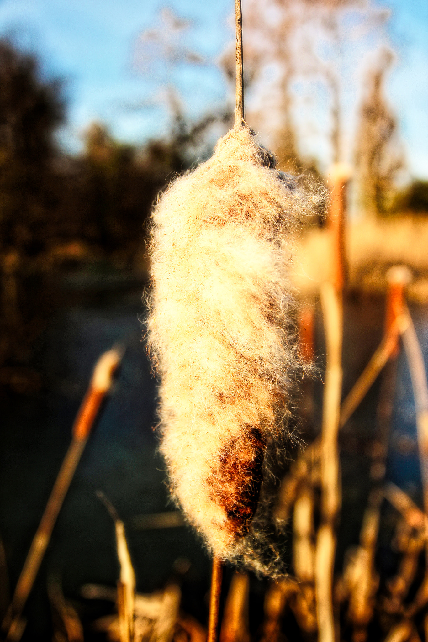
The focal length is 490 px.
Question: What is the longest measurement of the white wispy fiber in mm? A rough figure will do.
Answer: 138 mm.

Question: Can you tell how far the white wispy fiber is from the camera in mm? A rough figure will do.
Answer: 155 mm.

